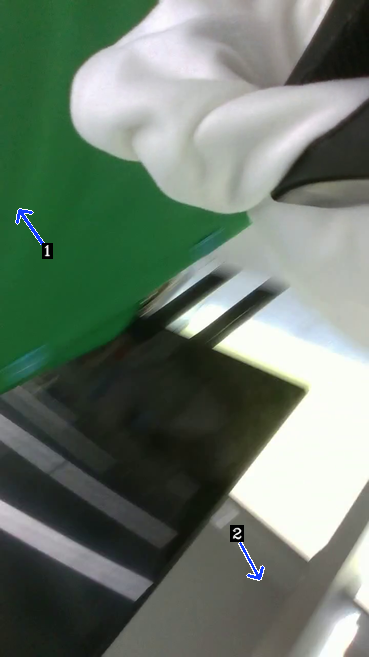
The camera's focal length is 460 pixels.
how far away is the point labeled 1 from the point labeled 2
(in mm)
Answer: 785 mm
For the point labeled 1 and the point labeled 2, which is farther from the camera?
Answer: the point labeled 2
